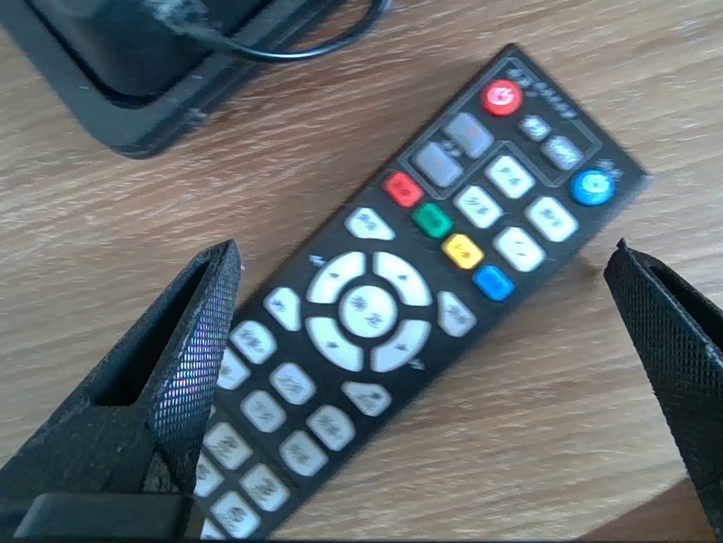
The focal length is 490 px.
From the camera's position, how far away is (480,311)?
12.5 cm

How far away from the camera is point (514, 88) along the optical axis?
12.3cm

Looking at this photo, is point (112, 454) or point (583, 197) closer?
point (112, 454)

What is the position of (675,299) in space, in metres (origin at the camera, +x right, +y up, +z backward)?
(0.059, -0.005, -0.088)

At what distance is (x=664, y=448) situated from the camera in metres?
0.133

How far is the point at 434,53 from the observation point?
140 mm

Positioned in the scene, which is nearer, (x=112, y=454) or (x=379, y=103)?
(x=112, y=454)

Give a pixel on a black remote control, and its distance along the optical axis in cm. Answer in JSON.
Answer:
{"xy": [422, 257], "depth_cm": 12.7}

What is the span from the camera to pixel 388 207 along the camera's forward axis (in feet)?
0.423

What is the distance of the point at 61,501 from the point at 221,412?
82 mm

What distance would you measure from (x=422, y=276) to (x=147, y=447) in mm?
78

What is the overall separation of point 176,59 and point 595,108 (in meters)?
0.109

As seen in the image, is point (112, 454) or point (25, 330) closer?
point (112, 454)

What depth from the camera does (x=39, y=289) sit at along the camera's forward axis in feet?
0.550

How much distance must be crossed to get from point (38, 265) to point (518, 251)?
0.511ft

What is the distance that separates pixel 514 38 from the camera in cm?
13.7

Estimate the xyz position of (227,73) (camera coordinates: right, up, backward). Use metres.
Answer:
(-0.031, 0.046, -0.114)

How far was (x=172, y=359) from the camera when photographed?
7.8cm
